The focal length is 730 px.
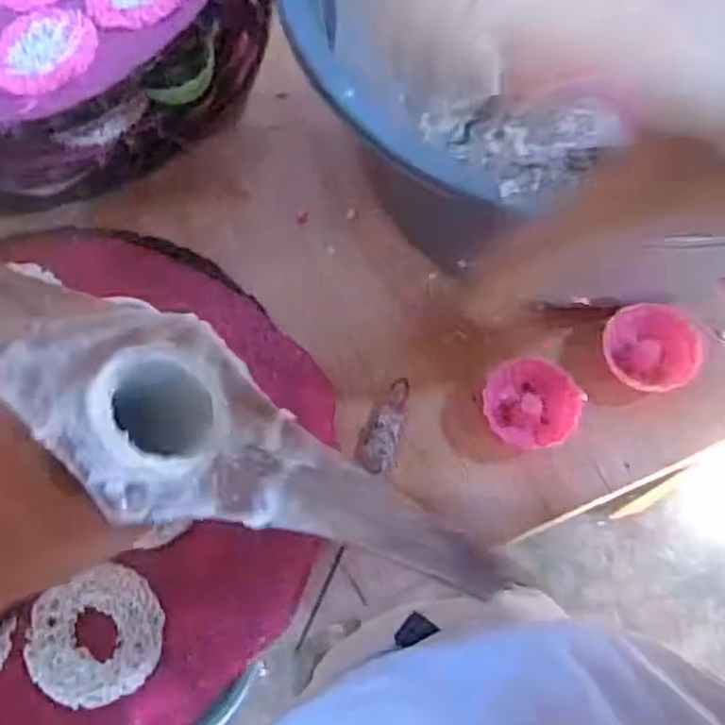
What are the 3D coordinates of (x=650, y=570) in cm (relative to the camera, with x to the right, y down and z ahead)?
(52.0, 37.5, 130.7)

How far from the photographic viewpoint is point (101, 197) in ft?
1.83

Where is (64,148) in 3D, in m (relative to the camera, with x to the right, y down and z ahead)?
(-0.212, -0.152, 0.517)

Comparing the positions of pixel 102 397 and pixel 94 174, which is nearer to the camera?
pixel 102 397

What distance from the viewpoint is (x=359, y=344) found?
0.52 metres

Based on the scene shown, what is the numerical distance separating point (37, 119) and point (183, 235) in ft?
0.41

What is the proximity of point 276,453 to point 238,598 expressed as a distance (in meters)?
0.24

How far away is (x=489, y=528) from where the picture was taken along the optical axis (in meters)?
0.48

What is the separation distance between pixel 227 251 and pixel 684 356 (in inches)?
13.13

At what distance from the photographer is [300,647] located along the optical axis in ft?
1.45

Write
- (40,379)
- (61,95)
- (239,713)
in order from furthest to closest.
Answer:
(61,95) > (239,713) > (40,379)

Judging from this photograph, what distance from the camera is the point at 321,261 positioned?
54.8 cm

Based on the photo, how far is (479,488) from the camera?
48.3 cm

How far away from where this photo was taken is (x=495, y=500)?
48.0 centimetres

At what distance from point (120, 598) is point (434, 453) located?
21.9 cm

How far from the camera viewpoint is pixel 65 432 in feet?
0.70

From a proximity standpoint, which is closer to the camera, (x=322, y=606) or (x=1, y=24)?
(x=322, y=606)

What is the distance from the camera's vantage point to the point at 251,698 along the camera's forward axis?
16.87 inches

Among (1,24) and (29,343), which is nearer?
(29,343)

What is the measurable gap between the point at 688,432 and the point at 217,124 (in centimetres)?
42.5

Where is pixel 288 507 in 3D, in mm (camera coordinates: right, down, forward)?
(-26, 50, 251)

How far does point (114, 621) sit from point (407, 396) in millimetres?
233

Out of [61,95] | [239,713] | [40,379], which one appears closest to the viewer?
[40,379]
